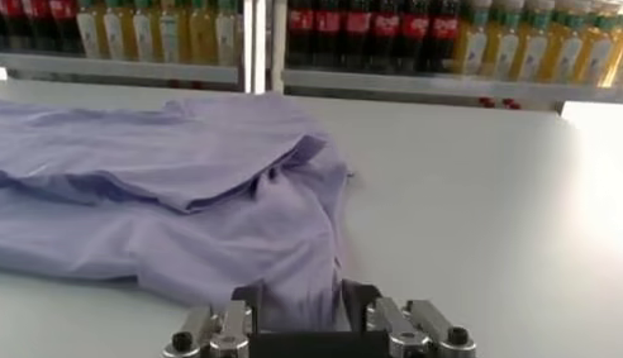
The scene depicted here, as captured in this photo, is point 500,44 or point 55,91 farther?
point 500,44

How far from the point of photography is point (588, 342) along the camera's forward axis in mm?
220

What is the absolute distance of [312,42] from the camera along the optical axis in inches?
41.90

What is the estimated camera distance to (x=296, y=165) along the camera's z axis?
1.167ft

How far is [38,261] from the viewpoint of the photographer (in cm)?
23.0

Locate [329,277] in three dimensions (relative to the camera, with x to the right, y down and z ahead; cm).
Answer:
(1.1, 5.9, 24.7)

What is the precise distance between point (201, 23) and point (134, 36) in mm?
183

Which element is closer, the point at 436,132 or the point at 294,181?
the point at 294,181

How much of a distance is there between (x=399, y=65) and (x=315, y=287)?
92.7 cm

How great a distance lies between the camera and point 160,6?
3.441ft

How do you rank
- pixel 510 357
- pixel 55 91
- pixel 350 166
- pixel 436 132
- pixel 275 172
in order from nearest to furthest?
1. pixel 510 357
2. pixel 275 172
3. pixel 350 166
4. pixel 436 132
5. pixel 55 91

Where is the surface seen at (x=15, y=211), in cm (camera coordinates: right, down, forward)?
(-20.3, 2.3, 27.4)

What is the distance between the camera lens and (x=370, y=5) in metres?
1.020

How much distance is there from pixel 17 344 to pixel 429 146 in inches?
15.77

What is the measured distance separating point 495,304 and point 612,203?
0.204 m

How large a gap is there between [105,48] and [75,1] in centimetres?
12.7

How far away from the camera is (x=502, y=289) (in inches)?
10.00

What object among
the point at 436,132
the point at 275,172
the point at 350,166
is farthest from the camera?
the point at 436,132

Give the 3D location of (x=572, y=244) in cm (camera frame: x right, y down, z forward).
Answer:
(18.9, 4.8, 30.3)

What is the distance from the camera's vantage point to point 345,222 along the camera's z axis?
31.0cm

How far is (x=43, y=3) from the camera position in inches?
40.97

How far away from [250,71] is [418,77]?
41.5 cm

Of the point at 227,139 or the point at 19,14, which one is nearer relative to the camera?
the point at 227,139
